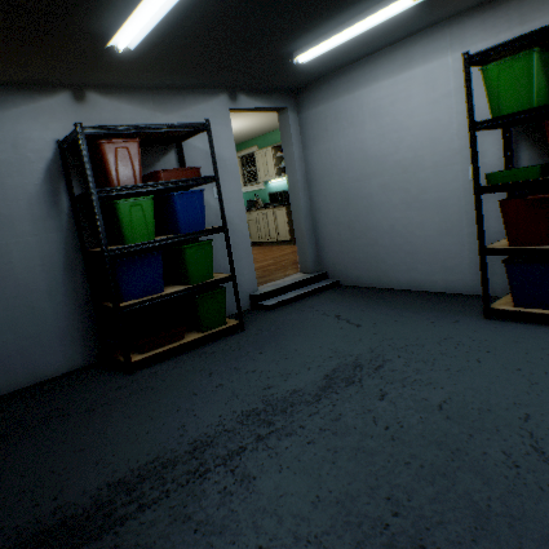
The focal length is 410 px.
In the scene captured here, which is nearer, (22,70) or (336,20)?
(22,70)

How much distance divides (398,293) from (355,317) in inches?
32.6

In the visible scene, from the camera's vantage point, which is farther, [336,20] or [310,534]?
[336,20]

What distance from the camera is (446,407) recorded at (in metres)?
2.28

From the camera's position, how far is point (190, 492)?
5.94 ft

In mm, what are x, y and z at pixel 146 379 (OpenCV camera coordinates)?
(-997, 810, 3128)

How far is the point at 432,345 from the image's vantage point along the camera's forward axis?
309cm

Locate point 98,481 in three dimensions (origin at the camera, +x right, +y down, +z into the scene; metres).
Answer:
(-0.86, 1.01, 1.95)

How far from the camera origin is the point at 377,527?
1.54 metres

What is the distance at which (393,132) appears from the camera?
435cm

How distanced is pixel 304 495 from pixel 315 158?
13.7ft

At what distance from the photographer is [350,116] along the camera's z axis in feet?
15.3

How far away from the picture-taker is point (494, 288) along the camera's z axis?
4.02 m

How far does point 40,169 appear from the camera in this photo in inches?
129

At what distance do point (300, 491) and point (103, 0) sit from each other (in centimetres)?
273

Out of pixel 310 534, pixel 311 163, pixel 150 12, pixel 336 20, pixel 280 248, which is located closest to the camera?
pixel 310 534

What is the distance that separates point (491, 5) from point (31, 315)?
14.9 ft

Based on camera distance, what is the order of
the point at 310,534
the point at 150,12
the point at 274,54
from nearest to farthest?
the point at 310,534
the point at 150,12
the point at 274,54

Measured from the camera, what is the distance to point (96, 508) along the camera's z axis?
1.77 meters

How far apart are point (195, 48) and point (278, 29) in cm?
66

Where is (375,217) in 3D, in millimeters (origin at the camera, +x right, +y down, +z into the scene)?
(1096, -637, 4750)

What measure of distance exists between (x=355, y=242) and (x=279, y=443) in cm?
330
